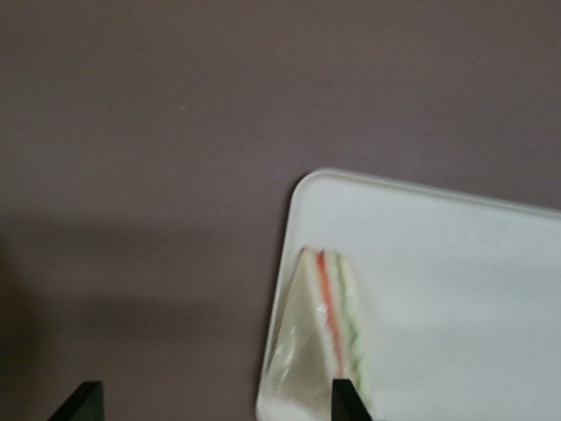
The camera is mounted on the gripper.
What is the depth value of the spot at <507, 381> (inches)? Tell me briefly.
The depth of the spot at <507, 381> is 16.7 inches.

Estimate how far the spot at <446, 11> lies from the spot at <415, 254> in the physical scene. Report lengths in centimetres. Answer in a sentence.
In the real scene, the spot at <415, 254> and the spot at <446, 11> are separated by 24.6 centimetres, point to point.

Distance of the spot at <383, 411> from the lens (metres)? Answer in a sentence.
The spot at <383, 411> lies at roughly 0.402 metres from the camera.

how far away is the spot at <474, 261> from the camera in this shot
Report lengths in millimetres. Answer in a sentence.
Along the camera's viewing axis, the spot at <474, 261> is 415 millimetres out.

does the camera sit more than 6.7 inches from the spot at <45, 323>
Yep

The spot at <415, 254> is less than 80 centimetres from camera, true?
Yep

